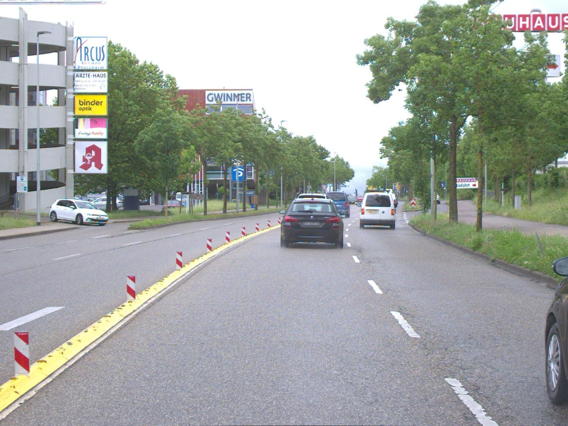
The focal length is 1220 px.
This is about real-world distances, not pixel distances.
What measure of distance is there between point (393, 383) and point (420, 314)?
19.8 ft

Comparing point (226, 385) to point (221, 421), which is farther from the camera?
point (226, 385)

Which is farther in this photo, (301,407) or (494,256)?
(494,256)

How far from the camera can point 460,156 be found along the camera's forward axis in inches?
1948

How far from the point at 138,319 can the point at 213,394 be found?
564 cm

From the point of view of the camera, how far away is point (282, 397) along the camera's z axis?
9386 mm

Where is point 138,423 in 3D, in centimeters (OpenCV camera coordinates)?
(-97, 140, 815)

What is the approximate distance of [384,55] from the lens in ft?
161

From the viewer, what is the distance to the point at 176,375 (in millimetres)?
10428

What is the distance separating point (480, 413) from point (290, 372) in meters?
2.34

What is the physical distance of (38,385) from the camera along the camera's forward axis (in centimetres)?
962

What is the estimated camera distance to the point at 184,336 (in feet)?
43.8

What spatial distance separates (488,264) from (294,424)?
21.4m

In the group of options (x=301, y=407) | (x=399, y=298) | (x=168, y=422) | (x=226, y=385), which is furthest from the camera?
(x=399, y=298)

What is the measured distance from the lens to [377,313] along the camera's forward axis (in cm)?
1625

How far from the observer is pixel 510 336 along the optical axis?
13.7 m

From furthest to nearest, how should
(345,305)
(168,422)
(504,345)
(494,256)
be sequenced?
1. (494,256)
2. (345,305)
3. (504,345)
4. (168,422)

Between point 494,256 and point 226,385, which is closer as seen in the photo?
point 226,385

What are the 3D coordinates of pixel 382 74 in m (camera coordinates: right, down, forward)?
(3.95, -5.53, 48.74)

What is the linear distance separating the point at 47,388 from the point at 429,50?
37905mm

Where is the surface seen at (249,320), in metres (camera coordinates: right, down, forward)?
(-0.43, 1.33, 15.16)

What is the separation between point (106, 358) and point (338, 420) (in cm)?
376

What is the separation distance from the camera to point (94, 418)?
8273mm
